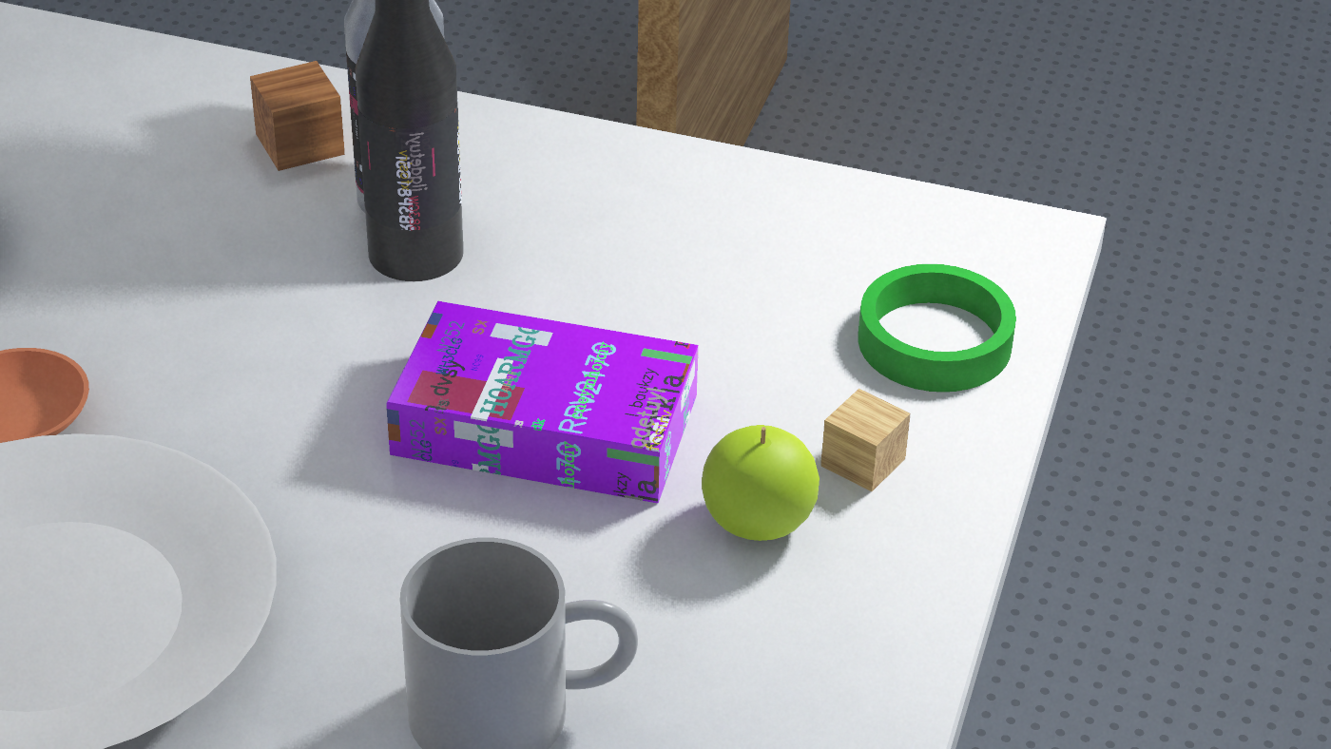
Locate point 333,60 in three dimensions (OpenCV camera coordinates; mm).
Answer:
(-454, -429, 3386)

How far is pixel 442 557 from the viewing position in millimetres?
1243

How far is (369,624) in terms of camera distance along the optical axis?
131.7cm

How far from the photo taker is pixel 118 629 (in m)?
1.30

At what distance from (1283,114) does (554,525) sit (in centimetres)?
219.2

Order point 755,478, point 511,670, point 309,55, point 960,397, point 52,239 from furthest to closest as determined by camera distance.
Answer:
point 309,55, point 52,239, point 960,397, point 755,478, point 511,670

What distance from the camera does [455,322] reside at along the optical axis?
1448mm

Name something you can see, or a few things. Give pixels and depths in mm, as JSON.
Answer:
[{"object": "cube", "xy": [298, 115], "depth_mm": 1608}, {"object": "box", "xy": [544, 401], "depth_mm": 1396}]

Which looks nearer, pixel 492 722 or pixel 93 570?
pixel 492 722

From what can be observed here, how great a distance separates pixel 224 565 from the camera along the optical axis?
4.366 ft

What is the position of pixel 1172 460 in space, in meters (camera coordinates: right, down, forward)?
(0.573, 0.097, 2.799)

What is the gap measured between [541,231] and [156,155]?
0.27 metres

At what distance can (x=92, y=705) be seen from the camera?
1262mm

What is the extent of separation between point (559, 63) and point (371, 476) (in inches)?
80.50

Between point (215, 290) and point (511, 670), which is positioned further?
point (215, 290)

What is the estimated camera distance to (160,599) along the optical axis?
132.3 cm

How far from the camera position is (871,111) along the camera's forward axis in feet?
10.88

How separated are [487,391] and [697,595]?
17.3 cm
